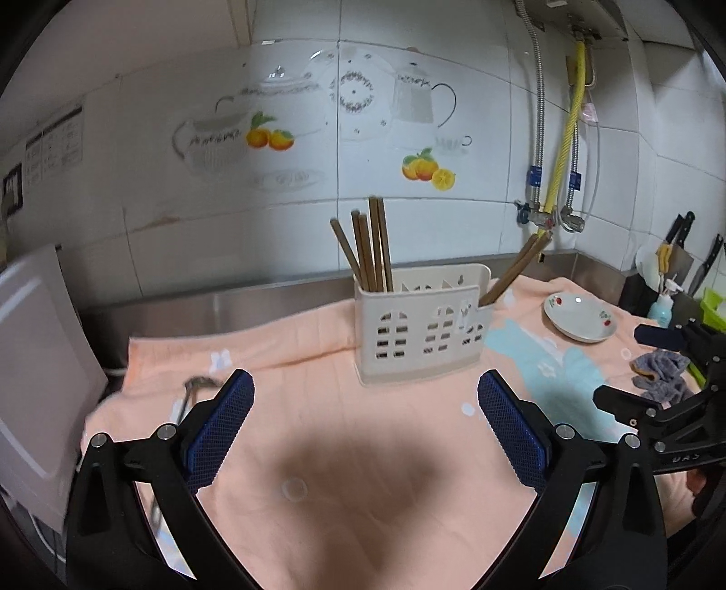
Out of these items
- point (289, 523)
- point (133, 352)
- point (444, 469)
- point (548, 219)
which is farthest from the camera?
point (548, 219)

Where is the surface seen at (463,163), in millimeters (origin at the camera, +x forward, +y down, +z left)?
(416, -221, -166)

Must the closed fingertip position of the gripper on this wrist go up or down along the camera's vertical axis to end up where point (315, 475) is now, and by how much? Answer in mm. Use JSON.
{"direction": "down", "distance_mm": 151}

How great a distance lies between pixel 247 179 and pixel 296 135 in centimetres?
8.8

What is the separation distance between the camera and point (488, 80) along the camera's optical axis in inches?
13.94

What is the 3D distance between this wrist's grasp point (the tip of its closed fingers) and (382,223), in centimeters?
16.2

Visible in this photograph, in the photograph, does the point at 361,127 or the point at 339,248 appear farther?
the point at 339,248

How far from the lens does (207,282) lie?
1.221 ft

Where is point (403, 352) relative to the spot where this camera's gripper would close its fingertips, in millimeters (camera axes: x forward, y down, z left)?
(216, 39, -48)

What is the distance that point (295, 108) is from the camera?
0.31 metres

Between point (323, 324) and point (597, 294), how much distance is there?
0.68 metres

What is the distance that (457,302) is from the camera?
32.6cm

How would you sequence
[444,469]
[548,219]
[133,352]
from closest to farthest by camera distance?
[444,469] → [133,352] → [548,219]

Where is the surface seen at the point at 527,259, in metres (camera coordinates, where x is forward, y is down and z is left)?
(0.276, -0.039, -0.183)

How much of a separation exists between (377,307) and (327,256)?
5.81 inches

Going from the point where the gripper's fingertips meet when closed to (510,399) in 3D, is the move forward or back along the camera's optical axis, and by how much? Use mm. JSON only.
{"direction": "back", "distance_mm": 47}

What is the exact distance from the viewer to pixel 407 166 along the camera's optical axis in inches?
15.46

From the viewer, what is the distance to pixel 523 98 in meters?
0.39

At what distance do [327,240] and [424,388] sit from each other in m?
0.25

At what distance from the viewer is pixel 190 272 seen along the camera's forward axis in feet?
1.17

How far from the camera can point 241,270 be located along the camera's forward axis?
1.255 feet

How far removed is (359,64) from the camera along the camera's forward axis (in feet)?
0.98

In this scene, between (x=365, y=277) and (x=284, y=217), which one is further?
(x=284, y=217)

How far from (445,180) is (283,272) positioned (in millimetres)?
298

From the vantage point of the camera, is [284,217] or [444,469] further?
[284,217]

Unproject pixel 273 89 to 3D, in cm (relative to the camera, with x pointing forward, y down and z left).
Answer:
(28.4, -27.2, 12.2)

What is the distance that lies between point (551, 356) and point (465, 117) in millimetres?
434
